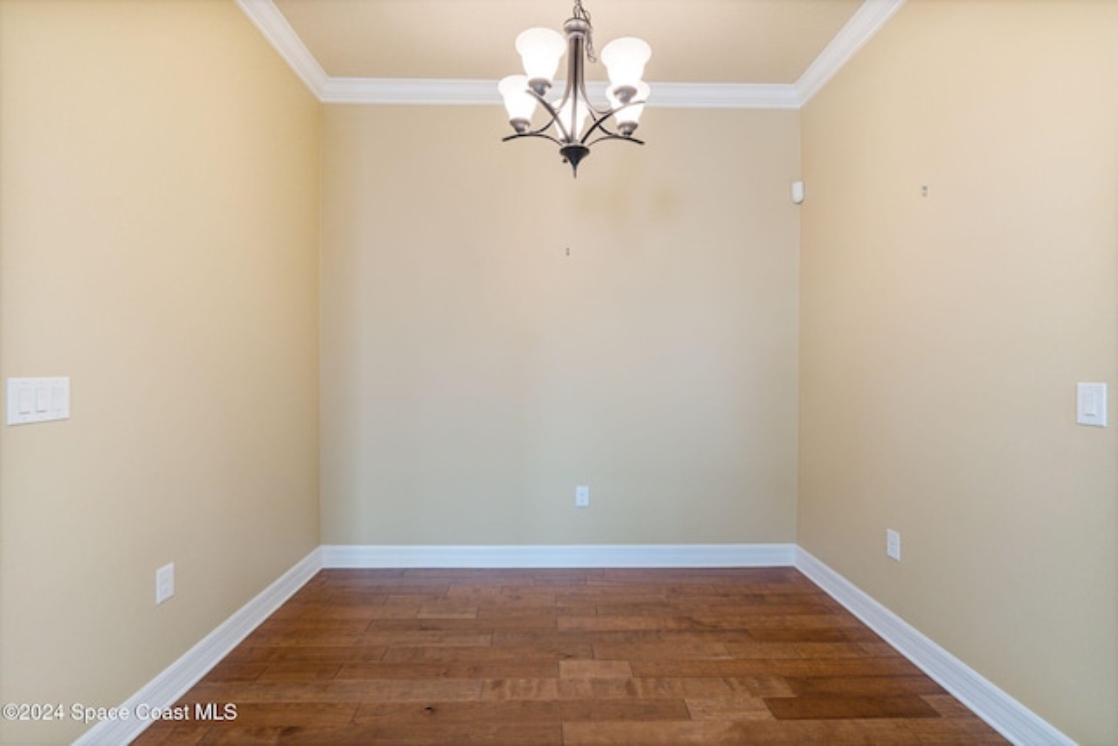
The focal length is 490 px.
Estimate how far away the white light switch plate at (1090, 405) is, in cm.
142.2
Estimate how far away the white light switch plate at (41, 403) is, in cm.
133.5
